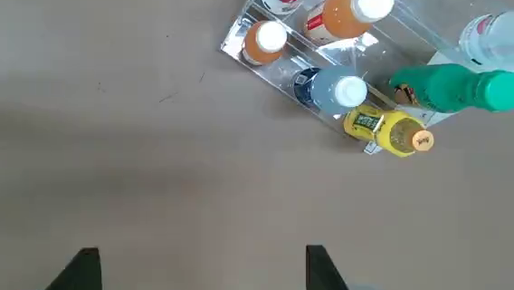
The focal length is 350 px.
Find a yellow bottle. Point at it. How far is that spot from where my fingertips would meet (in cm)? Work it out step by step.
Where the fingertips would meet: at (206, 248), depth ≈ 15.6 cm
Yellow bottle: at (400, 133), depth ≈ 48.5 cm
Ahead = object depth - fingertip depth = 48.5 - 15.6 = 32.9 cm
Right of the fingertips ≈ 25.2 cm
Down from the fingertips ≈ -4.4 cm
Total distance = sqrt(ahead^2 + right^2 + down^2) = sqrt(32.9^2 + 25.2^2 + (-4.4)^2) = 41.7 cm
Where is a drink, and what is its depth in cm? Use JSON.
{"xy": [346, 15], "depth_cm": 39.4}
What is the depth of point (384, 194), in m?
0.690
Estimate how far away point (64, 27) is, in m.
0.647
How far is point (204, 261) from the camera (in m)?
0.708
